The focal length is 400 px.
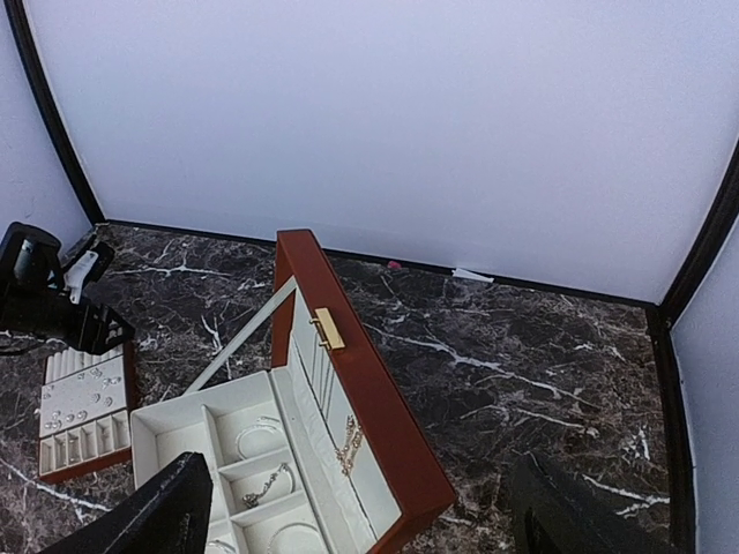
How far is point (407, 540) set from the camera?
18.6 cm

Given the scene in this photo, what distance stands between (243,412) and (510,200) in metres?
0.434

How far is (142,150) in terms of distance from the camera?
2.106 feet

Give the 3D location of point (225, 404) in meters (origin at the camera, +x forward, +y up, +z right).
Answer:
(0.416, -0.143, -0.150)

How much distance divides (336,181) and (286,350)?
28.0cm

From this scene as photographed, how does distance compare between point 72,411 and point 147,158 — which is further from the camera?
point 147,158

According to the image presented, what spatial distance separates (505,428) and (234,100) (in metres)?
0.561

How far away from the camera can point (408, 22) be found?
38.6 cm

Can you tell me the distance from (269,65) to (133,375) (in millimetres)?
460

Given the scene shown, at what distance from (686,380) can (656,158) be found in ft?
1.052

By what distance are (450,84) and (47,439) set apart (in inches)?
26.50

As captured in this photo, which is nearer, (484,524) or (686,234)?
(484,524)

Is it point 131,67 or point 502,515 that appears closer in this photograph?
point 502,515

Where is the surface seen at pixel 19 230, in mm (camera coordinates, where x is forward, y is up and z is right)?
(321, 52, -372)

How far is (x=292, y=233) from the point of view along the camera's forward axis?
311 mm

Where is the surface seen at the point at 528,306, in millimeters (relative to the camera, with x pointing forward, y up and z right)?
(519, -40, 237)

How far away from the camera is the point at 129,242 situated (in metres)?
0.710

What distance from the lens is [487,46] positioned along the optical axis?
377mm

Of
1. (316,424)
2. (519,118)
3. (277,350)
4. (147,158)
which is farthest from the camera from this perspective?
(147,158)

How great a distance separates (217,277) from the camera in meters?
0.611

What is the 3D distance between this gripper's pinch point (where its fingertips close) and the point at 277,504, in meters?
0.298

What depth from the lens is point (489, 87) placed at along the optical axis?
1.344 ft

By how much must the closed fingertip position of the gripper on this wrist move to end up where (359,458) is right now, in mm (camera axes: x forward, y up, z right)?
(153, -69, 0)

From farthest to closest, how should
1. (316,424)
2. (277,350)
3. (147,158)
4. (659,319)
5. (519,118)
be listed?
(147,158) → (659,319) → (519,118) → (277,350) → (316,424)

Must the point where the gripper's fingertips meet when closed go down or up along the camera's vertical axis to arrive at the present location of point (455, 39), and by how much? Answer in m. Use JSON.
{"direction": "up", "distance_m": 0.321}

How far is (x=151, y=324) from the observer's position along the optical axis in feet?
1.785

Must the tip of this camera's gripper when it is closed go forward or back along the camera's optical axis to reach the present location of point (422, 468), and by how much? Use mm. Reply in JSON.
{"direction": "forward", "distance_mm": 77}
